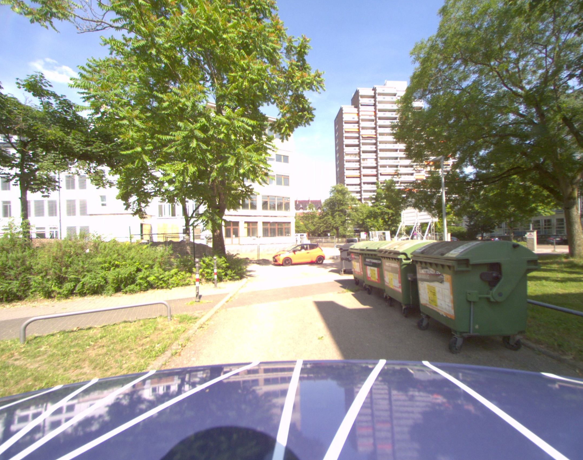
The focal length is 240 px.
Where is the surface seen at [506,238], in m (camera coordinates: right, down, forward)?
(43.50, 1.80, 47.62)

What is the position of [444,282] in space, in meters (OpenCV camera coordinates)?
(2.01, 0.69, 3.10)

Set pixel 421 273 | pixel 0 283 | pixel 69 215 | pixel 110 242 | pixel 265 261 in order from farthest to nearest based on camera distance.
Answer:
pixel 69 215
pixel 265 261
pixel 110 242
pixel 0 283
pixel 421 273

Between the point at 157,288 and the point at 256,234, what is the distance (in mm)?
31877

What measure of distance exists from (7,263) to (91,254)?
1.85m

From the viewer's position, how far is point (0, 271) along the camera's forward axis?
22.2 ft

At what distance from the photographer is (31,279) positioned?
7.27 meters

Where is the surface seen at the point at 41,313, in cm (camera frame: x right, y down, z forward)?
(-623, 210, 630)

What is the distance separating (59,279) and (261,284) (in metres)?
5.99

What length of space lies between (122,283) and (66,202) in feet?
148

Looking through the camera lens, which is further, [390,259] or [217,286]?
[217,286]

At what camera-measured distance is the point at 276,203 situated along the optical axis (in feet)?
131

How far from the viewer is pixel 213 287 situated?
864 cm

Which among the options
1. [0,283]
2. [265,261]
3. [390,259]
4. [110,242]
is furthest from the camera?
[265,261]

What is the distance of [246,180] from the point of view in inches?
268

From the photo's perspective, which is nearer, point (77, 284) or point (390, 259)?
point (390, 259)

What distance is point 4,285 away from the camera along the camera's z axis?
6761 millimetres

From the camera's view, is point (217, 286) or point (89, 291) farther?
point (217, 286)

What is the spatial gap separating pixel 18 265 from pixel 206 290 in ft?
16.0

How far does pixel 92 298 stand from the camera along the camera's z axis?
7.55m

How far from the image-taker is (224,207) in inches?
354

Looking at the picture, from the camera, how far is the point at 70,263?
724 cm

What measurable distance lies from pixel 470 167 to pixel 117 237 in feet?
139
